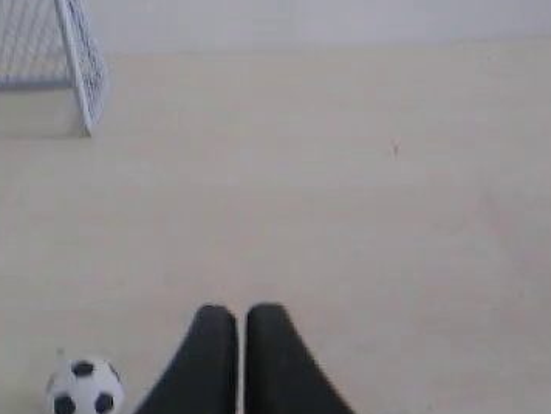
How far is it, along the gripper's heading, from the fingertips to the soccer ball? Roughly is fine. 186 mm
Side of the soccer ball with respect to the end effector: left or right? left
